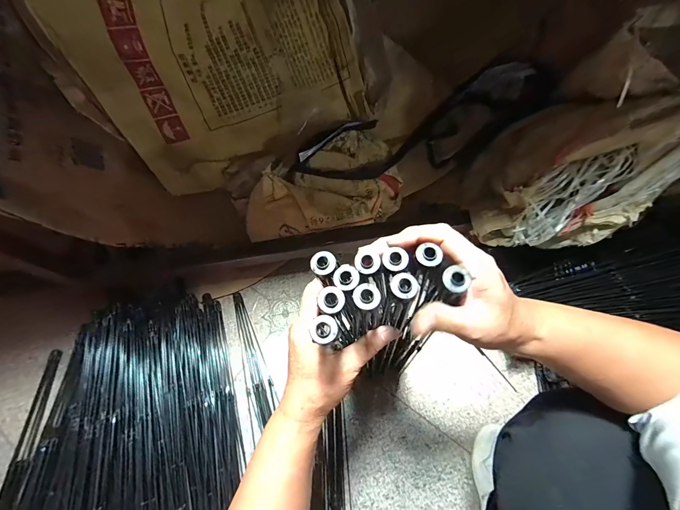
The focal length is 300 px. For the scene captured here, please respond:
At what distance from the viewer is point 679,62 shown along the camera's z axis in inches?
18.46

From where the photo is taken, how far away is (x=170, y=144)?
652 millimetres

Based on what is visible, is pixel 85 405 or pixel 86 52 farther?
pixel 85 405

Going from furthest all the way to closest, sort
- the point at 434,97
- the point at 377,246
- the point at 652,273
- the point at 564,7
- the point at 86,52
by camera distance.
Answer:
the point at 434,97, the point at 652,273, the point at 564,7, the point at 86,52, the point at 377,246

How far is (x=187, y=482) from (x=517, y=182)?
0.871m

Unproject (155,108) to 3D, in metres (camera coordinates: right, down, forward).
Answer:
(-0.385, -0.303, 0.629)

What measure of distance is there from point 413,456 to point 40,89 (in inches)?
38.74

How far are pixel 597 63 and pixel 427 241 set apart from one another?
537 mm

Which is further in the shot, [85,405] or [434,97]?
[434,97]

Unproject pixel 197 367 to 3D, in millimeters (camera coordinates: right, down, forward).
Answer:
(-319, 252, 674)

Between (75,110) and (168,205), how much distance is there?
237 mm

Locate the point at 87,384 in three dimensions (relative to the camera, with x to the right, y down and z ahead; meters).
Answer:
(-0.532, 0.273, 0.635)

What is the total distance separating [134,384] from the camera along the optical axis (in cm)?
62.9

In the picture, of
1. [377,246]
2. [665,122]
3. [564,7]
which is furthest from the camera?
[564,7]

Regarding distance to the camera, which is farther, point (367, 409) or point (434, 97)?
point (434, 97)

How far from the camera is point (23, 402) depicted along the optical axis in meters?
0.726

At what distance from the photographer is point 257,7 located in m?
0.693

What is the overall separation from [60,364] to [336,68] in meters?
0.991

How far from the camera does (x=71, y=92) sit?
1.857 feet

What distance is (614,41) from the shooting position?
45.4 cm

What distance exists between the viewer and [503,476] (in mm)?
359

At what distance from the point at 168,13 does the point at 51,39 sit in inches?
8.02

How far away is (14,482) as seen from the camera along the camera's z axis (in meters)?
0.649
